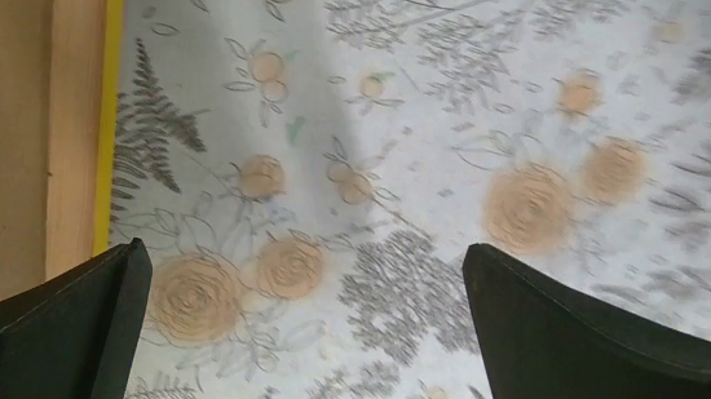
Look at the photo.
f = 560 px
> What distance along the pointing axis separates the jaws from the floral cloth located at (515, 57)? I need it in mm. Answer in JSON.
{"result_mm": 106}
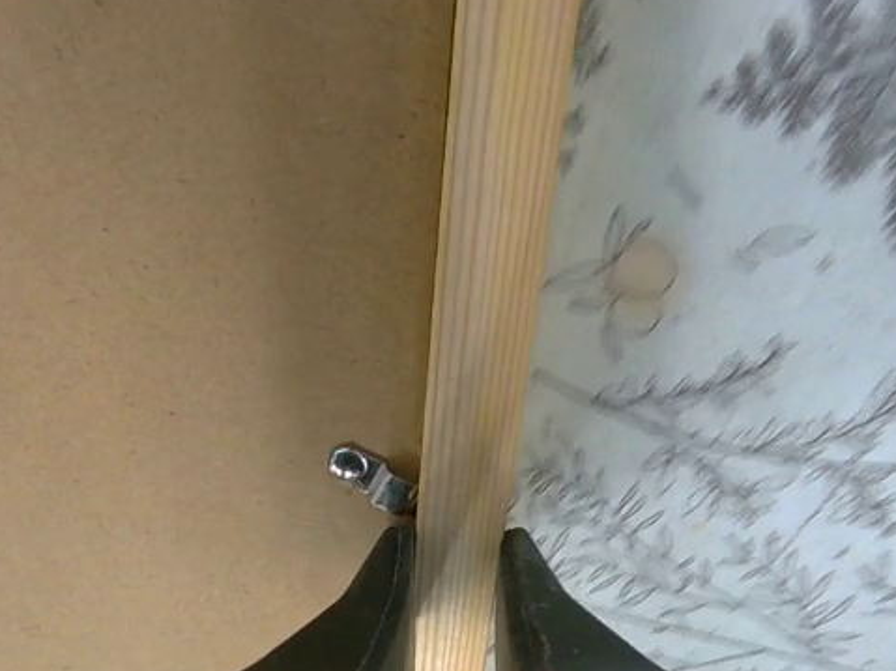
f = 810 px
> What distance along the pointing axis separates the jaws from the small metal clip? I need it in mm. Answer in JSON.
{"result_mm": 9}
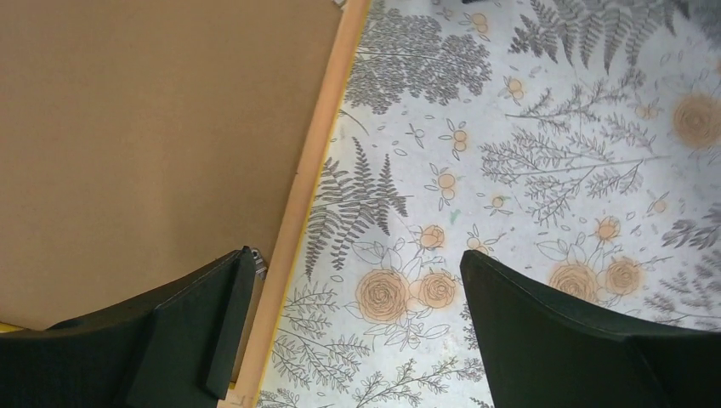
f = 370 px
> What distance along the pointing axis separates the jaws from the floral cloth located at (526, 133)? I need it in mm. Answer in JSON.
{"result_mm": 146}
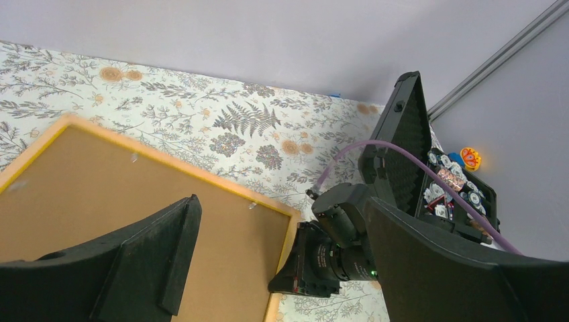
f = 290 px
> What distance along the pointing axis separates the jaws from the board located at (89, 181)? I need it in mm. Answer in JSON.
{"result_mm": 185}
